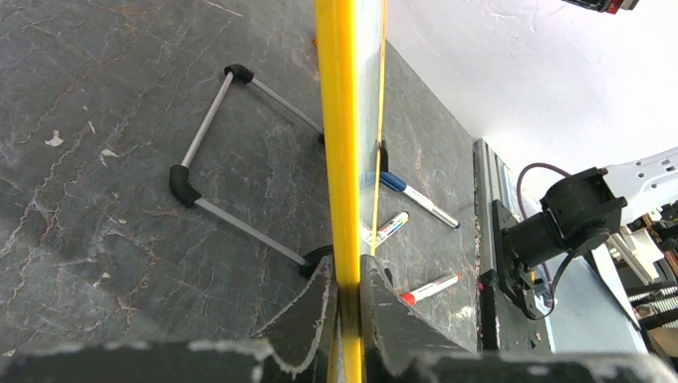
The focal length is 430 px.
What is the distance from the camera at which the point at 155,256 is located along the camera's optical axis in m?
0.22

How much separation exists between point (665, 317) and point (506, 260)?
11.396 ft

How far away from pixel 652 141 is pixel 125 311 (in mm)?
896

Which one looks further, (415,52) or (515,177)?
(515,177)

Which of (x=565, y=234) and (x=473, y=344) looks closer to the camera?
(x=473, y=344)

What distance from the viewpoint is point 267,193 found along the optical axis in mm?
312

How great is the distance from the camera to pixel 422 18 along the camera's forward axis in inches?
29.17

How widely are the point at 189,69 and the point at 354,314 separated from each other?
286 mm

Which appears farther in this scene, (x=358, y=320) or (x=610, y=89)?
(x=610, y=89)

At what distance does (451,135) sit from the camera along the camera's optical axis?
0.71 metres

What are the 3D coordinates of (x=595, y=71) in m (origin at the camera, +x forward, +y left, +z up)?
(0.727, -0.441, 0.207)

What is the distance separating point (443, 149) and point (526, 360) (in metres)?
0.63

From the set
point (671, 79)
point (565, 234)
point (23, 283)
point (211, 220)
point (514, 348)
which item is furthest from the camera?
point (671, 79)

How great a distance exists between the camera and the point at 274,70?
41.4 centimetres

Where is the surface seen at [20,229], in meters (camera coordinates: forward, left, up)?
(0.188, 0.136, -0.016)

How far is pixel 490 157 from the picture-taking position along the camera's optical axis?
80.1cm

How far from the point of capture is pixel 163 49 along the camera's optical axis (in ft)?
1.05

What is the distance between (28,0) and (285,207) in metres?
0.19

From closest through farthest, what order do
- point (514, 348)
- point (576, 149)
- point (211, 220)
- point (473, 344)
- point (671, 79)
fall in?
point (211, 220) → point (473, 344) → point (514, 348) → point (671, 79) → point (576, 149)

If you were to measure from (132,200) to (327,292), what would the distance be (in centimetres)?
16.7

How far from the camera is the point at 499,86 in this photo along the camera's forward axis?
773 millimetres

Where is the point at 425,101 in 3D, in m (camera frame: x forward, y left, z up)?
(0.704, -0.142, 0.145)

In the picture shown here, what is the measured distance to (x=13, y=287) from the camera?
0.572ft
